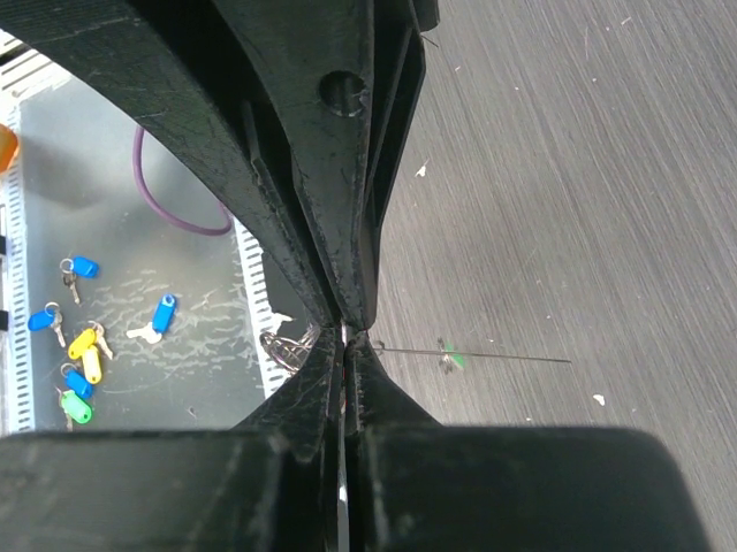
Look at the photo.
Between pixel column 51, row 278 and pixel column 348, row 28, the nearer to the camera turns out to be pixel column 348, row 28.
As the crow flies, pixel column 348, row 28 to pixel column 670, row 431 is 461 millimetres.
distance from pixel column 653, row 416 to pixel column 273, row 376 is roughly 363 millimetres
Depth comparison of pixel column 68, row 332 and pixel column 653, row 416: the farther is pixel column 68, row 332.
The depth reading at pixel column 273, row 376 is 536 millimetres.
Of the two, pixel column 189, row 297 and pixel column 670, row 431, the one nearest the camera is pixel column 670, row 431.
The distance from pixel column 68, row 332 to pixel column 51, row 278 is 87 millimetres.
